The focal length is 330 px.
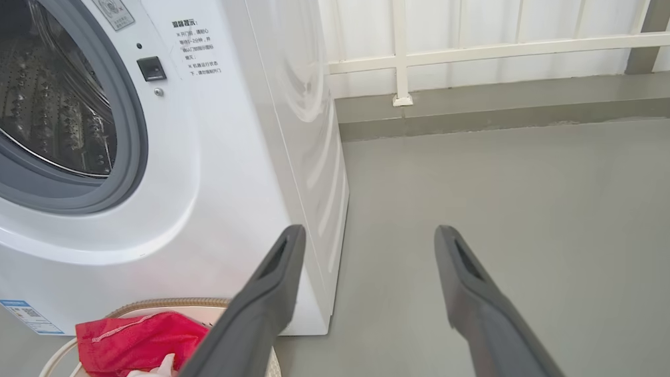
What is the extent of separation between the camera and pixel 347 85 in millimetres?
1360

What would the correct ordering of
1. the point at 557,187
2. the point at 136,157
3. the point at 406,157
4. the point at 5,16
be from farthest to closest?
the point at 406,157 → the point at 557,187 → the point at 5,16 → the point at 136,157

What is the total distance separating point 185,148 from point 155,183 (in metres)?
0.078

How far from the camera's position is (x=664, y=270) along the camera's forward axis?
0.566 m

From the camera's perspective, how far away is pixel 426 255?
2.322ft

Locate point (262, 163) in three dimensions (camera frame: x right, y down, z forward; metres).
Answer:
(-0.081, -0.028, 0.373)

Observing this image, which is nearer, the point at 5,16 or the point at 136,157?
the point at 136,157

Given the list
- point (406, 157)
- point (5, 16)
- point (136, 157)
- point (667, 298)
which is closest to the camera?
point (136, 157)

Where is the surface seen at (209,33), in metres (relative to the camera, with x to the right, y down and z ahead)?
(-0.111, -0.137, 0.305)

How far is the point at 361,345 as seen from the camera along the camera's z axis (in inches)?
22.12

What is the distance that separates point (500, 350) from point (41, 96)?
0.907 metres

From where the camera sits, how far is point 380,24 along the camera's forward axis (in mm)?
1218

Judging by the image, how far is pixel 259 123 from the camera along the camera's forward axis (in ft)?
1.151

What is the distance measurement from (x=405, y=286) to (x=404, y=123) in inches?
27.44

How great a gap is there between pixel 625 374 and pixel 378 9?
1.224 meters

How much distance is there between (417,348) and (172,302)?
16.22 inches

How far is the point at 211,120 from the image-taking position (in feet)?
1.151

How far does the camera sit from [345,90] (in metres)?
1.374

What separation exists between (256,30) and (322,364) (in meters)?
0.506

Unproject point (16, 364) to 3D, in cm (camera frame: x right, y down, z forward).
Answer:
(-64.6, 35.6, 65.2)

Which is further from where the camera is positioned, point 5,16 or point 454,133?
point 454,133

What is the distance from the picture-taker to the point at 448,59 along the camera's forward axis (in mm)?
1206

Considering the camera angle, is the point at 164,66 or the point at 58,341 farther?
the point at 58,341
